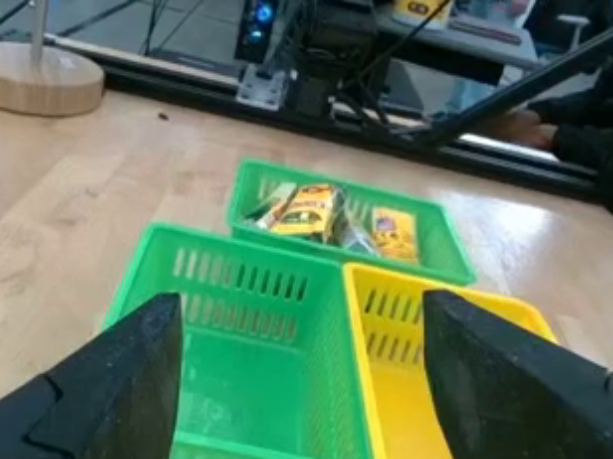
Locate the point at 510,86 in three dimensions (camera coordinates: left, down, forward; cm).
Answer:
(-22.6, -16.1, 74.1)

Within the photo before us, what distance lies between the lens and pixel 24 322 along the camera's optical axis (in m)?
0.335

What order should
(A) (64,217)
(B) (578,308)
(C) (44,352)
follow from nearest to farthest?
(C) (44,352) → (A) (64,217) → (B) (578,308)

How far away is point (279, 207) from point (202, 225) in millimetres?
85

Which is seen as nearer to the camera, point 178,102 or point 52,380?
point 52,380

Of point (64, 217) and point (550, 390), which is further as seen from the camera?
point (64, 217)

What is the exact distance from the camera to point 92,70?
2.177ft

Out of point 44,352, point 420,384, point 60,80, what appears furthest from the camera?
point 60,80

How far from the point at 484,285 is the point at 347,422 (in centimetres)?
27.1

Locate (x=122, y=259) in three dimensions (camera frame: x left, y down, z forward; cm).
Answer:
(12.1, 1.9, 41.4)

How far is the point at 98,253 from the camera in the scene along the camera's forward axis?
41.4 centimetres

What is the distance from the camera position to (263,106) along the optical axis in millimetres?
729

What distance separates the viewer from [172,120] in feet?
2.227

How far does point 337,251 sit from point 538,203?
1.373 feet

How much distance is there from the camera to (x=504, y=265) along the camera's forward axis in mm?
561

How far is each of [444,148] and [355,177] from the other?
149 mm

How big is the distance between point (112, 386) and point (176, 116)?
0.653 metres

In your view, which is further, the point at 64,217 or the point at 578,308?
the point at 578,308

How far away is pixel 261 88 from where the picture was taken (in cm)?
77.4

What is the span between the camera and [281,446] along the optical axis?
31.5 cm

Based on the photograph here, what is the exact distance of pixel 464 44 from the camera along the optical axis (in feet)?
3.919

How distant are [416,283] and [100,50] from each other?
577 millimetres

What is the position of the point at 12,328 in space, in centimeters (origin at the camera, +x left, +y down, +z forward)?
(15.5, 5.3, 32.8)
